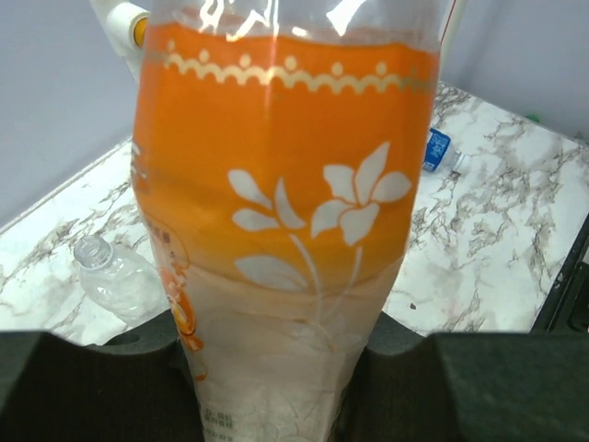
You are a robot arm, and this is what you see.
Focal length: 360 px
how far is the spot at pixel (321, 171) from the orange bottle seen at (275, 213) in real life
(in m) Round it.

0.01 m

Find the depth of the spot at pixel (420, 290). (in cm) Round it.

51 cm

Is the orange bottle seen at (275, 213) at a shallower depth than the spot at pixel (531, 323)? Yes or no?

yes

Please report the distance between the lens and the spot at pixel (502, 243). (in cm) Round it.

55 cm

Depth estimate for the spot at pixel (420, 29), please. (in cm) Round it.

6 cm

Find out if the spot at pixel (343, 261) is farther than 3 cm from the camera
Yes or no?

yes

